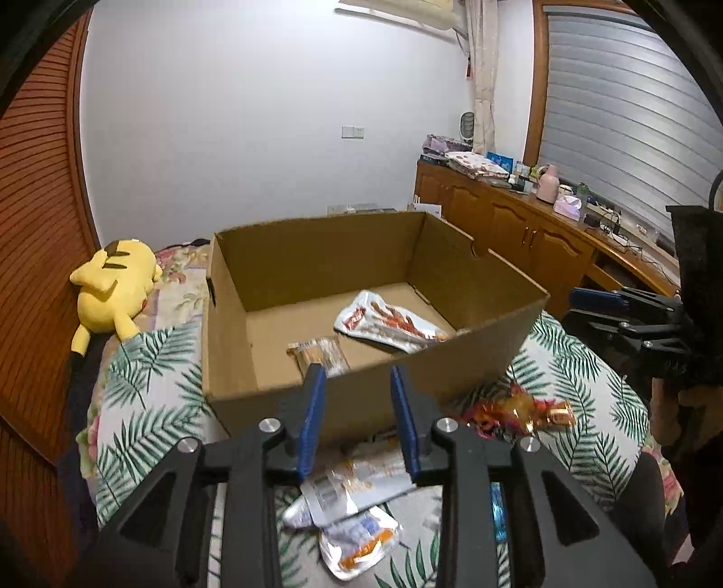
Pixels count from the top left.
farther from camera (pixel column 156, row 229 vs the white pouch located at column 389, row 326) - Pixel column 156, row 229.
camera range to pixel column 551, row 229 - 1174 mm.
farther one between pixel column 377, row 470 and pixel column 164, row 349 - Pixel column 164, row 349.
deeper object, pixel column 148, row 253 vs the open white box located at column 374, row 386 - Not in this picture.
the cardboard box located at column 475, row 362 distance from lens - 230 mm.
